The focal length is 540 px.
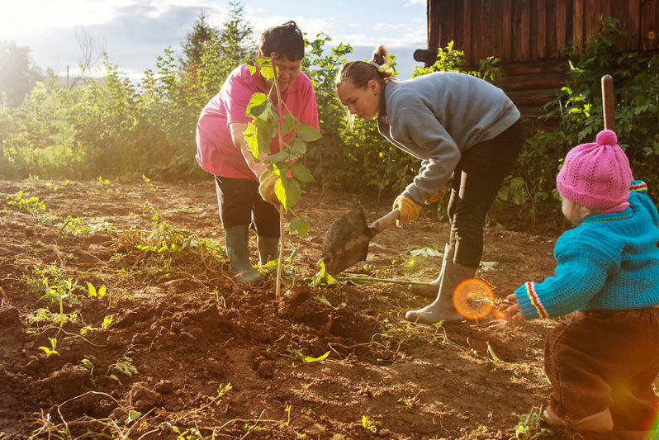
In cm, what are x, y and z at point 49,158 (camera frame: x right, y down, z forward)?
(-512, -113, 955)

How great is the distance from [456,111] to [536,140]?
320cm

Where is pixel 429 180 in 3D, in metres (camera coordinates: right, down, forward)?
(0.51, -0.21, 2.81)

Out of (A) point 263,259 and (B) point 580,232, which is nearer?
(B) point 580,232

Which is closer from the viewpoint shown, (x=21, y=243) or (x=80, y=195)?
(x=21, y=243)

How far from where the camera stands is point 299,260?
424 cm

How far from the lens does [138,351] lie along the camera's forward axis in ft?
7.79

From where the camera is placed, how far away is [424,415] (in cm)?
214

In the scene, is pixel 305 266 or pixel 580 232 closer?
pixel 580 232

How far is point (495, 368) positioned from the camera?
8.47 feet

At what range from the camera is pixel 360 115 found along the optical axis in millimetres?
3005

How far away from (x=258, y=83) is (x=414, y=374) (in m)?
1.80

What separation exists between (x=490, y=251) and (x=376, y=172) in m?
2.19

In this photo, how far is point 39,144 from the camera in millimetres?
11040

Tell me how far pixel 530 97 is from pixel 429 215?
3033 mm

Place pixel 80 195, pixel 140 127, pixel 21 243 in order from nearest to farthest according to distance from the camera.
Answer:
1. pixel 21 243
2. pixel 80 195
3. pixel 140 127

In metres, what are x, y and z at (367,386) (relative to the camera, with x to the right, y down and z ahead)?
(0.15, 0.69, 2.31)

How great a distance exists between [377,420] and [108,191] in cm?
614

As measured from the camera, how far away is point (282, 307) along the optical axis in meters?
2.95

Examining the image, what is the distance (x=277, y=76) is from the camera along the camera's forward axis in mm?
2824

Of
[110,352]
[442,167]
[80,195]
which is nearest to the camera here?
[110,352]

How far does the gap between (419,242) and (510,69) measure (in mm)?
4323

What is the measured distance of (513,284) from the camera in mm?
3963
